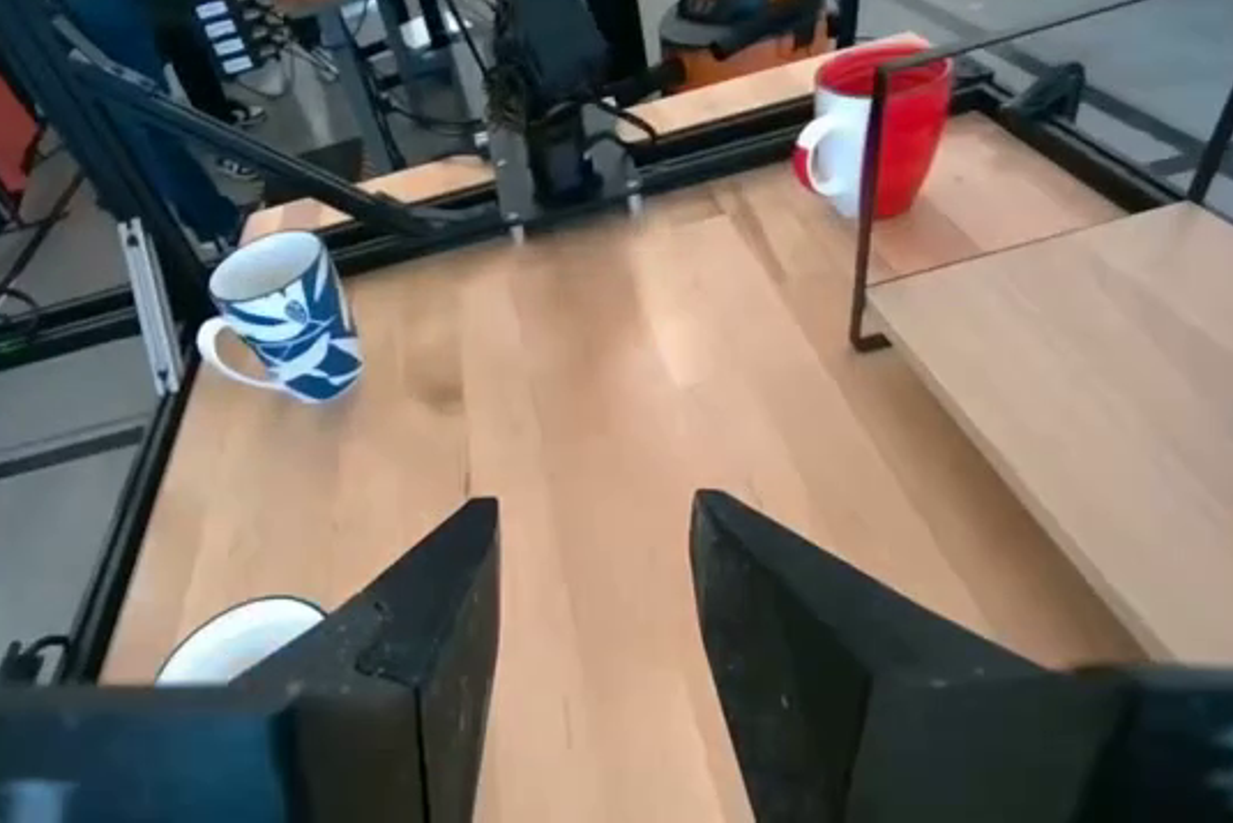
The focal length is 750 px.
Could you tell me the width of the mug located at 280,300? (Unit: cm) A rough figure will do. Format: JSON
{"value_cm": 10}

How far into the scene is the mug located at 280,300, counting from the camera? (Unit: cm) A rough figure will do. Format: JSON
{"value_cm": 49}

